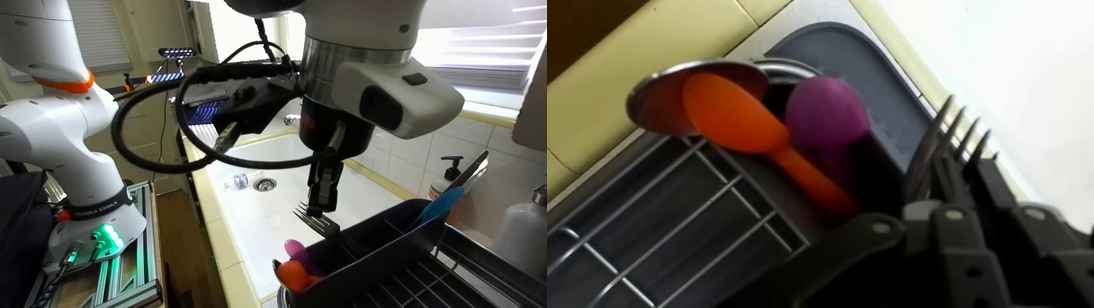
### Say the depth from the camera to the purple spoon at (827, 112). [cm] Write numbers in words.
twenty centimetres

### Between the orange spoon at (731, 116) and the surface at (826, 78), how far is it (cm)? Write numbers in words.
four centimetres

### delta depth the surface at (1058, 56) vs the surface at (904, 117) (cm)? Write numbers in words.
twenty-three centimetres

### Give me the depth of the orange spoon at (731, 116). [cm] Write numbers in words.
nineteen centimetres

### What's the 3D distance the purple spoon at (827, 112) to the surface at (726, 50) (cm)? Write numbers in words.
eighteen centimetres

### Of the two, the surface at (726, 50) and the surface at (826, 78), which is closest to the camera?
the surface at (826, 78)

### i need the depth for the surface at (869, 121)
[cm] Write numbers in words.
twenty-one centimetres

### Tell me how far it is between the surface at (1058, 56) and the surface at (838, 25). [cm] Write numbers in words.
thirty-five centimetres

